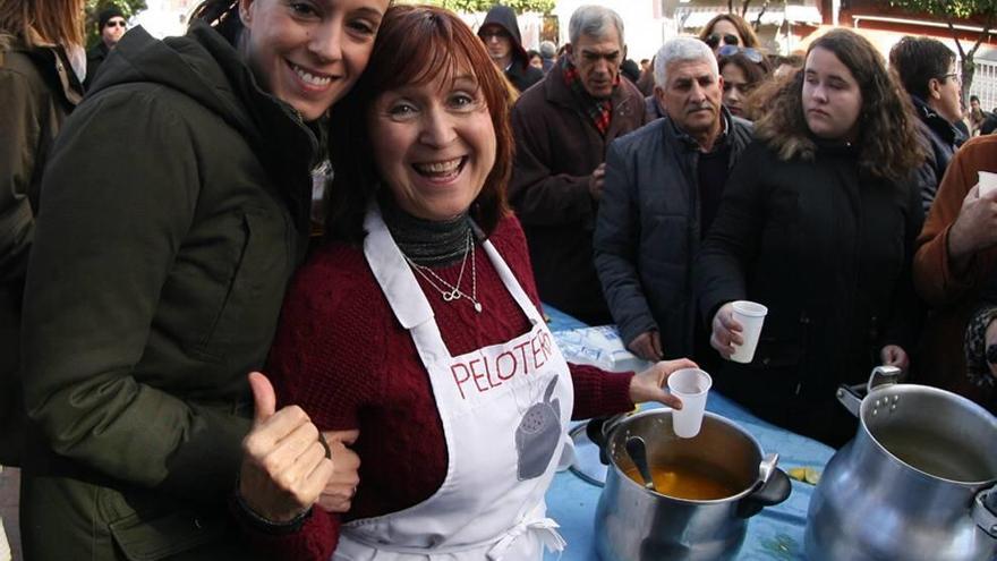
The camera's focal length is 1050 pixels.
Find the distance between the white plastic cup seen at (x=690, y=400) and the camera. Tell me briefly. Estimated at 1.39 metres.
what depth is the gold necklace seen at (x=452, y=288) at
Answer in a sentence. The depth is 1.31 metres.
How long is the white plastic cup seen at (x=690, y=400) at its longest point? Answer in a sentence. That's around 0.09 metres.
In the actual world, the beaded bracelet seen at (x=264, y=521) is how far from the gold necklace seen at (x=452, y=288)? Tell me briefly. Looks like 0.36 metres.
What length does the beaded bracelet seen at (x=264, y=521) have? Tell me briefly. close to 0.08 metres
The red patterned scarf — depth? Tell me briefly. Estimated at 2.55 metres.
